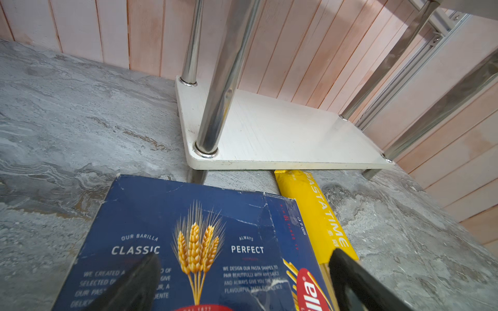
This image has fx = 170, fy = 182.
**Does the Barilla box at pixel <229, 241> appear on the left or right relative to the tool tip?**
left

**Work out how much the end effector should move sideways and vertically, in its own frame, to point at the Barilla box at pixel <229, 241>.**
Left by 1.2 centimetres; down by 2.7 centimetres

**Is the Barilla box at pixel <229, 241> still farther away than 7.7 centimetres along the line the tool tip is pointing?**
No

